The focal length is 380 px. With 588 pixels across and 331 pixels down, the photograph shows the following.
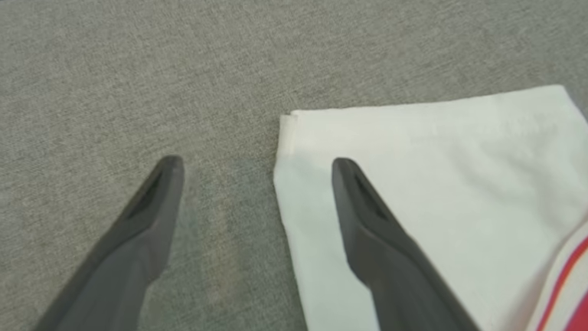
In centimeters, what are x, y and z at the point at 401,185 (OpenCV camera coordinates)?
(4.2, 0.7, 15.4)

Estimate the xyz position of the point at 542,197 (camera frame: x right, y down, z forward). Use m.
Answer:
(0.098, 0.012, 0.159)

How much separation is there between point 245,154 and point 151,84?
4.9cm

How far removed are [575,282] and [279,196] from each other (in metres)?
0.117

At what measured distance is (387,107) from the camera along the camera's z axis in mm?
161

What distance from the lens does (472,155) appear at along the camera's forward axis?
0.161 m

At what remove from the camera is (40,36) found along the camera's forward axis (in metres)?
0.149

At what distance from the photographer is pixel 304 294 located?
13.8 centimetres

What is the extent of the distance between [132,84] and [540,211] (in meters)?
0.172

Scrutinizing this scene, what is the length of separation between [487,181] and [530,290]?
44 millimetres

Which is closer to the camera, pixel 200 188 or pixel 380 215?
pixel 380 215

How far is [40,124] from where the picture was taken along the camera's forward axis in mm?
138

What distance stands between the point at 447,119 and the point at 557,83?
5.8 cm

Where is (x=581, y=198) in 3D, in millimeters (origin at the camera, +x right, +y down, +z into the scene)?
(112, 12, 158)

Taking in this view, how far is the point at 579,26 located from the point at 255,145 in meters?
0.166

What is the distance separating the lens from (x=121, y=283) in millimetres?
69

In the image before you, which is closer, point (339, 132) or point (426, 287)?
point (426, 287)

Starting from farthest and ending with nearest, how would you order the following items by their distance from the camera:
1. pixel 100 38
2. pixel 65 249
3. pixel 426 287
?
pixel 100 38 → pixel 65 249 → pixel 426 287

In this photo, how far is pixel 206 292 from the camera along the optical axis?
0.439ft

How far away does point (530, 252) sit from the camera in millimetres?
157

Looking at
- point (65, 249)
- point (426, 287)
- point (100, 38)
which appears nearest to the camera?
point (426, 287)

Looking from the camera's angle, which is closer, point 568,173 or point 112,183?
point 112,183

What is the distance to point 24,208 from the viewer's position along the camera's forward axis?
12.9cm
